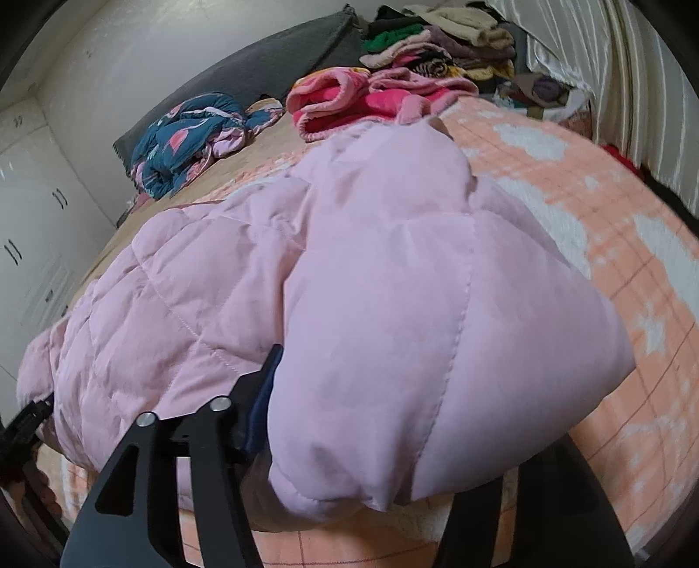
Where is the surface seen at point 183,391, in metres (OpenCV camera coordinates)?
(-0.074, 0.047, 0.097)

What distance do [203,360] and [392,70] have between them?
30.13 inches

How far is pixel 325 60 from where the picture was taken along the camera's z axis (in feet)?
4.432

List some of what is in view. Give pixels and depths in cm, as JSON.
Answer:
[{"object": "jacket", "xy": [393, 306], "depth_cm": 6.7}]

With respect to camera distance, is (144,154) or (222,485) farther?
(144,154)

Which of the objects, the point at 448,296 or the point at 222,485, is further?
the point at 448,296

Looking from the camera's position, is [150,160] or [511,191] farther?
[150,160]

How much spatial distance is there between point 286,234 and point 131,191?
109.27 inches

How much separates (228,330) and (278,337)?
2.5cm

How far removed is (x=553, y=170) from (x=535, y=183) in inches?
1.90

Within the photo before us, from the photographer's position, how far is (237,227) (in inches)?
6.00

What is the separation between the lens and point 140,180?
1.234m

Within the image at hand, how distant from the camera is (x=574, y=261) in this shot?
6.03 inches

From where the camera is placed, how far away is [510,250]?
6.7 centimetres

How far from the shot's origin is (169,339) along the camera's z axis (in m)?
0.113

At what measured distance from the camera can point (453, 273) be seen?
2.65 inches

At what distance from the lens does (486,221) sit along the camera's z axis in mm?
73

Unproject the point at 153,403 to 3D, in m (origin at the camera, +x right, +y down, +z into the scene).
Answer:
(-0.096, 0.057, 0.097)
